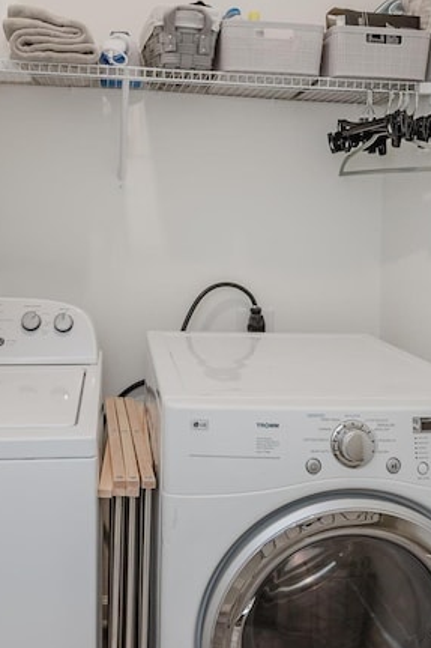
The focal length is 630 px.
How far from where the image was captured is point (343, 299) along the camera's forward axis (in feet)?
6.97

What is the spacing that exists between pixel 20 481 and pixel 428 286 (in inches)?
48.7

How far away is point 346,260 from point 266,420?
3.35 ft

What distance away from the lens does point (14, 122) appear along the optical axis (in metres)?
1.81

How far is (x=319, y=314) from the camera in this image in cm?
212

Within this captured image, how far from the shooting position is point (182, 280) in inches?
78.6

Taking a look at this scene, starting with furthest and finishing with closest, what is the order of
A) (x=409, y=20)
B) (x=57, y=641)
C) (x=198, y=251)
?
(x=198, y=251) > (x=409, y=20) > (x=57, y=641)

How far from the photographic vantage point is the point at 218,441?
1.22 meters

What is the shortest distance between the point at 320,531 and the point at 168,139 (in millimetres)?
1209

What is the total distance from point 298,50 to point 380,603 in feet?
4.32

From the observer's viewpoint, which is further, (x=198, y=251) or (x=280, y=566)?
(x=198, y=251)

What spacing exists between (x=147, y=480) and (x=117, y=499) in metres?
0.08

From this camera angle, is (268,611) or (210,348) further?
(210,348)

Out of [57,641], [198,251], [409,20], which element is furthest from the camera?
[198,251]

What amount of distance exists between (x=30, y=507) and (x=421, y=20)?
1589 mm

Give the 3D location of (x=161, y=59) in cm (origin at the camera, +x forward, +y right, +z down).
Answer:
(156, -14, -70)

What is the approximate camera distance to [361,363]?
5.37 feet

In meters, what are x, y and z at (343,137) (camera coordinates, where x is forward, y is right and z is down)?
(1.87, 0.38, -0.57)

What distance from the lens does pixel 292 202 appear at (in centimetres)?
204

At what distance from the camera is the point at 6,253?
1.87 metres

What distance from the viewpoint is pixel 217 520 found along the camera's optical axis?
1229mm

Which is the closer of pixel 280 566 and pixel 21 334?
pixel 280 566

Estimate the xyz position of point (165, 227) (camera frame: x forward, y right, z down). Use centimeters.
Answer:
(196, -16, -31)
